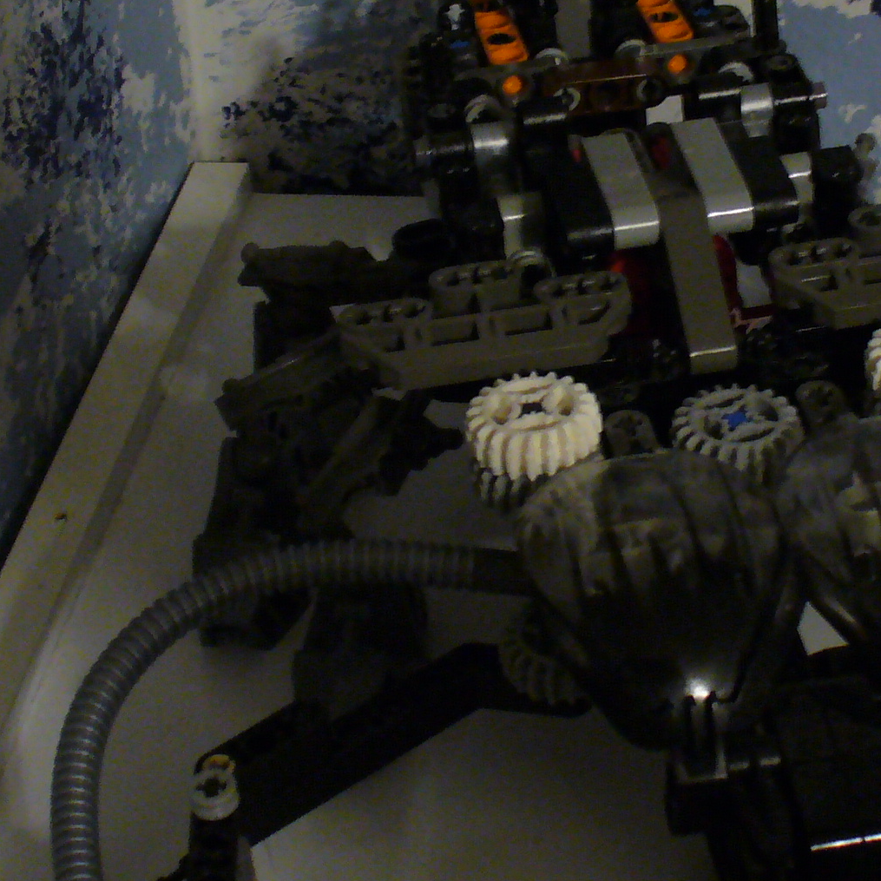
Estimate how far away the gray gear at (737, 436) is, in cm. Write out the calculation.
Edges: (683, 401), (795, 451)
Real span ≈ 2.0 cm
Span in pixels = √((795 − 683)² + (451 − 401)²) = 123 px
Focal length ≈ 2610 px
Depth = focal length × real span ÷ span in pixels = 2610 × 2.0 ÷ 123 = 42.4 cm
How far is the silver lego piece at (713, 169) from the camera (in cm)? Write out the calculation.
Edges: (695, 119), (738, 232)
Real span ≈ 2.1 cm
Span in pixels = √((738 − 695)² + (232 − 119)²) = 121 px
Depth = focal length × real span ÷ span in pixels = 2610 × 2.1 ÷ 121 = 45.3 cm
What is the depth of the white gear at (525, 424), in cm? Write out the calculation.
Edges: (464, 431), (602, 431)
Real span ≈ 2.2 cm
Span in pixels = 602 − 464 = 138 px
Depth = focal length × real span ÷ span in pixels = 2610 × 2.2 ÷ 138 = 41.6 cm
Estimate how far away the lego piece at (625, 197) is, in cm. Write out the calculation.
Edges: (605, 133), (642, 246)
Real span ≈ 2.1 cm
Span in pixels = √((642 − 605)² + (246 − 133)²) = 119 px
Depth = focal length × real span ÷ span in pixels = 2610 × 2.1 ÷ 119 = 46.1 cm
